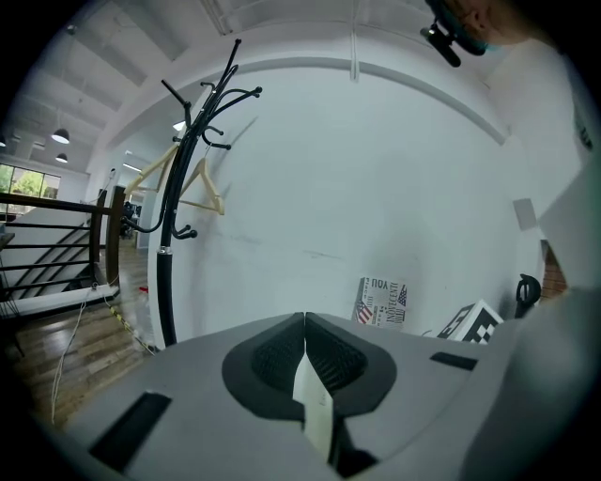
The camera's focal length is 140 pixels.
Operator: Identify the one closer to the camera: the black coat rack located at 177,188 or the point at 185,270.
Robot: The black coat rack located at 177,188
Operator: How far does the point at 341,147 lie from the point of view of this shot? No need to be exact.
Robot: 51 cm
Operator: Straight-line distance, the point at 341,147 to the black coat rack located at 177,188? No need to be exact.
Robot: 62 cm
